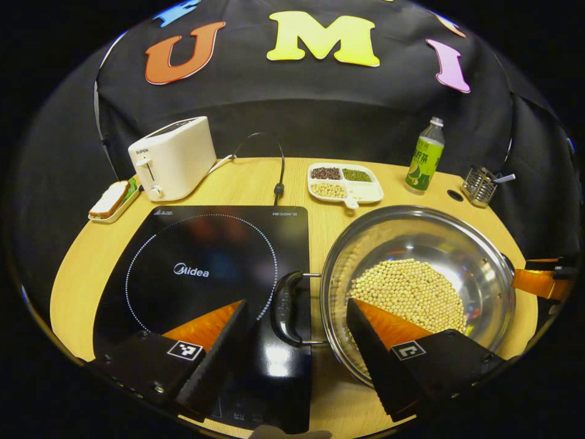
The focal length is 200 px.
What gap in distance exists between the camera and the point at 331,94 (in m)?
0.438

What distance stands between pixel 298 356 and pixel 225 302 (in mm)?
88

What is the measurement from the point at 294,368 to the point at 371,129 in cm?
64.7

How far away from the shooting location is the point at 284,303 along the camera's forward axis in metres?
0.143

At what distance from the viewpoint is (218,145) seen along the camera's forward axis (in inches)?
21.57

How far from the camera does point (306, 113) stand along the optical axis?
48.5 cm

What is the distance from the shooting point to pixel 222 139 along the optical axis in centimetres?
53.5

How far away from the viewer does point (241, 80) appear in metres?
0.405

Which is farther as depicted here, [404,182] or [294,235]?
[404,182]

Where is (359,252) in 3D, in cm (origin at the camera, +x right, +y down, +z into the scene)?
(7.8, 4.4, 21.4)

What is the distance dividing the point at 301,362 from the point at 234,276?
116 mm

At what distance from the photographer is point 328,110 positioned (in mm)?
476

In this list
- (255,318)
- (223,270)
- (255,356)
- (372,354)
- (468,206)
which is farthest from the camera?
(468,206)

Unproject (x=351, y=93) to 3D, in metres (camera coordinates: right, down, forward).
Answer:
(0.164, -0.413, 0.432)

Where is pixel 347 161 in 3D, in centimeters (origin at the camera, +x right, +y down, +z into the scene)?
(14.9, -18.1, 49.6)

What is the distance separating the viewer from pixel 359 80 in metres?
0.398

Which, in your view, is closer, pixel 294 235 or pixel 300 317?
pixel 300 317

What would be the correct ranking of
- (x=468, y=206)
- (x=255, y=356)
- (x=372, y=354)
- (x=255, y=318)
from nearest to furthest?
(x=372, y=354)
(x=255, y=356)
(x=255, y=318)
(x=468, y=206)

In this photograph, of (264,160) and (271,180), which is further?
(264,160)

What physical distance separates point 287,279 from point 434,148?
37.8 centimetres

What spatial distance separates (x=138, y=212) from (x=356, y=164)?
554 mm

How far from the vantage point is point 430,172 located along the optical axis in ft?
1.074

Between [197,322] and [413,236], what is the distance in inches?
10.76
